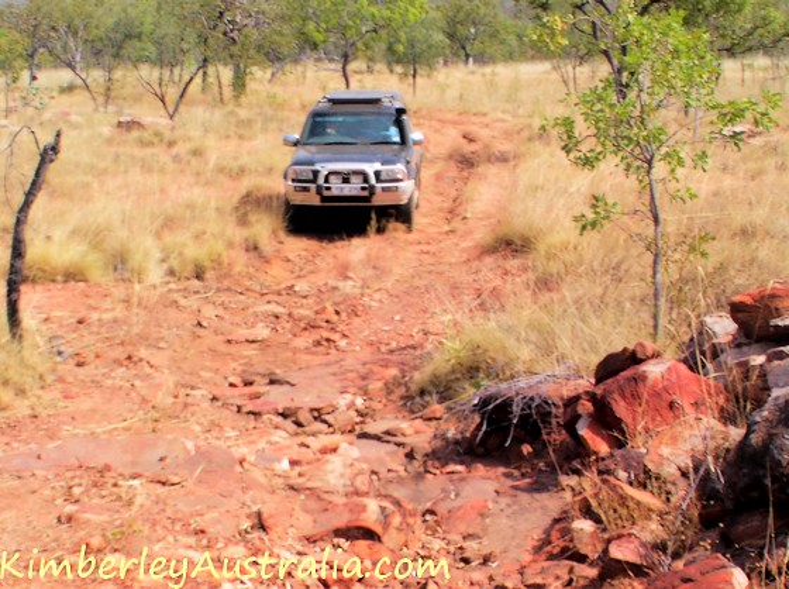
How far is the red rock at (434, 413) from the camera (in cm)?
552.7
